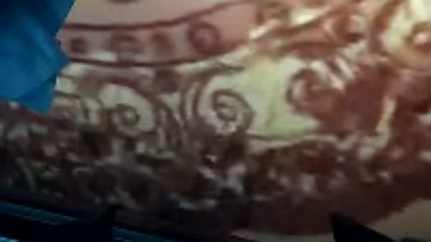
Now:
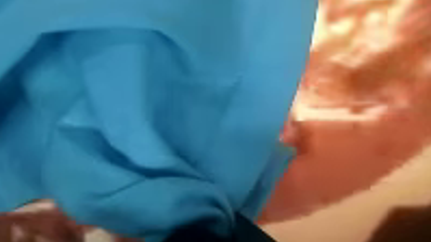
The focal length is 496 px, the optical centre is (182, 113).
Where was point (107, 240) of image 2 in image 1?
[211, 201]
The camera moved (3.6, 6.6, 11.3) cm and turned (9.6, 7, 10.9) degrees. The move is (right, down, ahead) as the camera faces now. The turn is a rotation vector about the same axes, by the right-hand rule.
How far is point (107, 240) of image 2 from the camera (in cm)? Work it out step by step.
Same point in image 1: (211, 201)
Lens distortion: small
With the camera's turn undone = (211, 201) rotated by (-9.6, -7, -10.9) degrees = (175, 288)
Parallax in x = 175 - 107 = 68 px
Pixels from centre = 175 - 182 = -7 px
Depth = (focal length * move right - pixels from centre * move ahead) / parallax = (496 * 3.6 - (-7) * 11.3) / 68 = (1785.6 - (-79.1)) / 68 = 1864.7 / 68 = 27.4 cm
